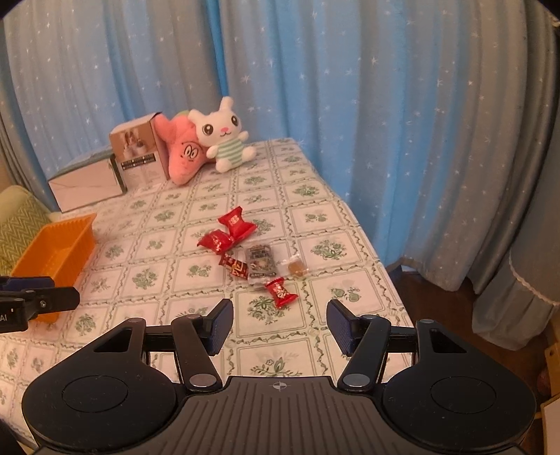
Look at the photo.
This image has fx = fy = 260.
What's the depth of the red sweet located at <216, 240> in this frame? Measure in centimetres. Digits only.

40.4

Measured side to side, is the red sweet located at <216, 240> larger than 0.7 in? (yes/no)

Yes

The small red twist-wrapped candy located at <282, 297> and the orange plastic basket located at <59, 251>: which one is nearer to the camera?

small red twist-wrapped candy

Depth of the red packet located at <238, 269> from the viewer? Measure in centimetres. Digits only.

36.6

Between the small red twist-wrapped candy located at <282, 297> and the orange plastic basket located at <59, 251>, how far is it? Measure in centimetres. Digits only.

57.5

